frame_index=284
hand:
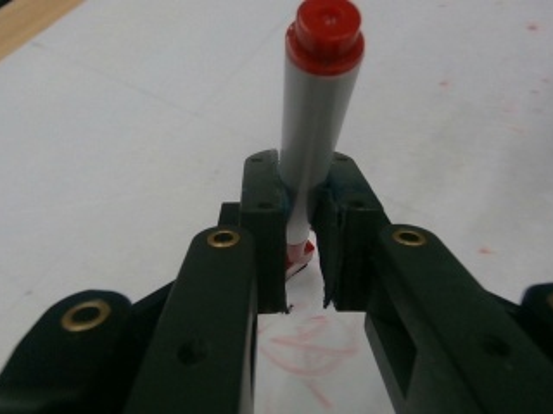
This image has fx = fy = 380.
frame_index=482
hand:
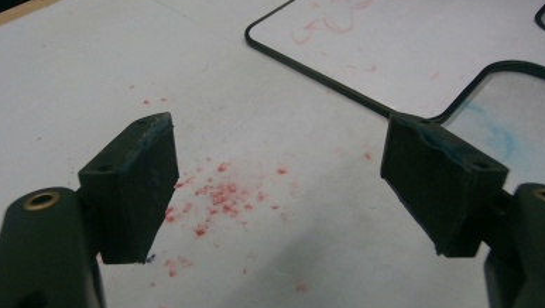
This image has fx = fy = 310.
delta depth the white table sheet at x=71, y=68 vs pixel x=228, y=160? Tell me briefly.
About 2.9 in further away.
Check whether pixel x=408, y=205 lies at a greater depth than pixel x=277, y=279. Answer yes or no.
no
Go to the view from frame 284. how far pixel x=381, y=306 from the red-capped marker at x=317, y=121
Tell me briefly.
Around 1.7 in, point to point.
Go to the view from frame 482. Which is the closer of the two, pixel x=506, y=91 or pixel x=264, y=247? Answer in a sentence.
That would be pixel x=264, y=247.
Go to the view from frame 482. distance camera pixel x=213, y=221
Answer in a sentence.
I'd say 5.8 in.
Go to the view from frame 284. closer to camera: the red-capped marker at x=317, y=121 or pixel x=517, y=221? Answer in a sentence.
The red-capped marker at x=317, y=121 is nearer.
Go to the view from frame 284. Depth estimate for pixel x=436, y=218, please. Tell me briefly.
Maybe 6.6 in.
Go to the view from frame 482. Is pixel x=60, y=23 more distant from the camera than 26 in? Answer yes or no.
no
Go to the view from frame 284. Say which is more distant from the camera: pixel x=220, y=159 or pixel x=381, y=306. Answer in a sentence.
That would be pixel x=220, y=159.
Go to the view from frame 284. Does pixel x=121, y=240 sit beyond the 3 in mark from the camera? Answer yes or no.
yes
